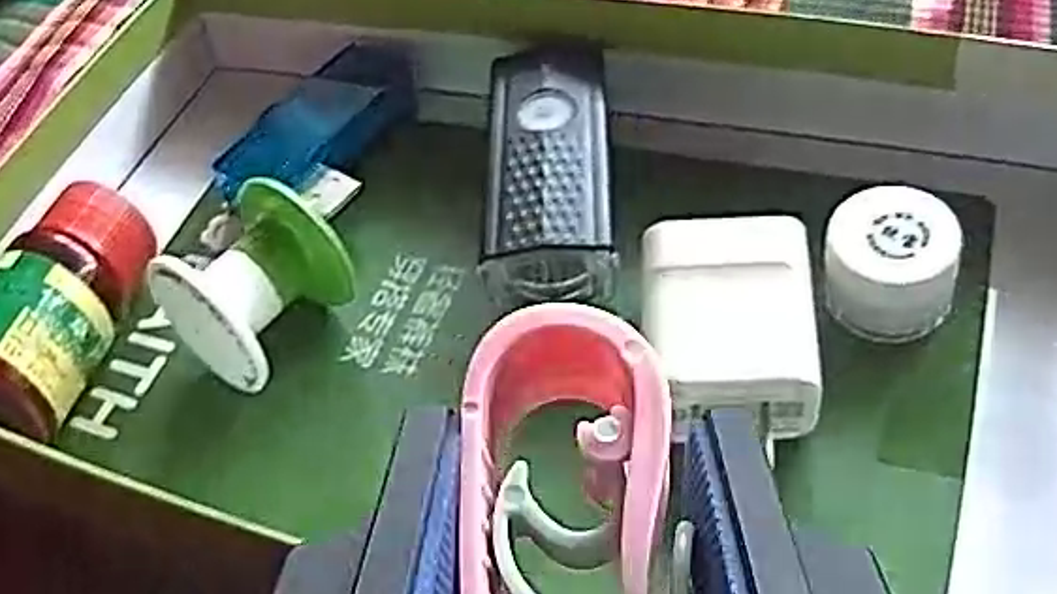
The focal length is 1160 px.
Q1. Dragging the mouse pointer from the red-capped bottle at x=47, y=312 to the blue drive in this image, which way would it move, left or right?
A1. right

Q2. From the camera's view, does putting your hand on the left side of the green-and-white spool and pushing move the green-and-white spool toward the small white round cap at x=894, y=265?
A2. yes

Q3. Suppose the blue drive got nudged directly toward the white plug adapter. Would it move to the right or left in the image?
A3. right

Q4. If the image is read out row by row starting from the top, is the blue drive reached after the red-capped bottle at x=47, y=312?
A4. no

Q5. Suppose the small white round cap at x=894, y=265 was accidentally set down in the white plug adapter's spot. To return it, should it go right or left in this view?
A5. right

